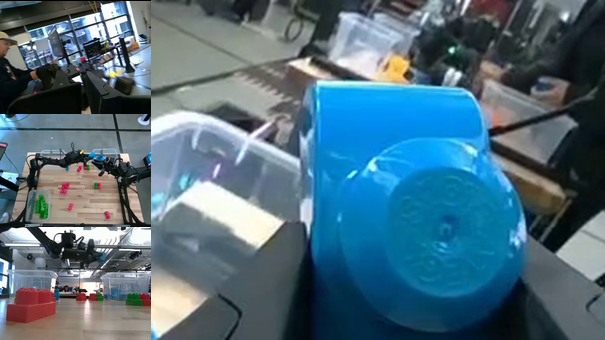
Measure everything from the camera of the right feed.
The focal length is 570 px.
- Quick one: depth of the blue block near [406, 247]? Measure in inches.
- 2.9 inches
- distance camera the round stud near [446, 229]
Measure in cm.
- 7.7 centimetres
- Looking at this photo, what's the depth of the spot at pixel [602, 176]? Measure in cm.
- 155.7 centimetres
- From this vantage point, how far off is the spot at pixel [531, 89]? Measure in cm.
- 168.3 centimetres
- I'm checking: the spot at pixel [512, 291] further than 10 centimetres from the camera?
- No
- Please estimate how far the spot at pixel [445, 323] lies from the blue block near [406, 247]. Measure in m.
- 0.012 metres
